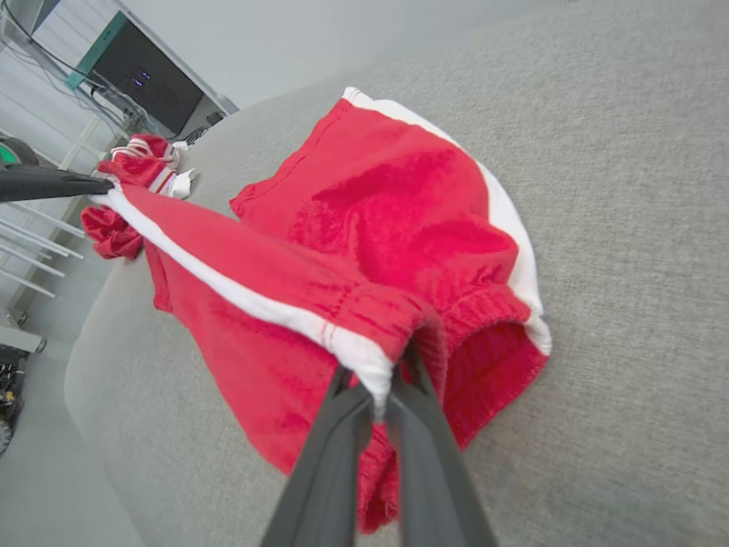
What's the distance from my viewpoint to pixel <628, 358> (centimetres)?
12.8 centimetres
What's the distance from my viewpoint to pixel <249, 174> (centimetres)?
39.7 centimetres
What's the distance from my viewpoint to pixel <392, 176> (centimetres)?
22.5 centimetres
What's the distance from my viewpoint to pixel <446, 448> (centimetres)?
6.2 centimetres
What's the distance from my viewpoint to pixel <510, 186> (centimetres)?
19.6 centimetres
What's the distance from my viewpoint to pixel <515, 405> (centimetres)?
14.4 centimetres
Let me know the depth of pixel <202, 446>. Report lengths in centimetres.
24.6 centimetres
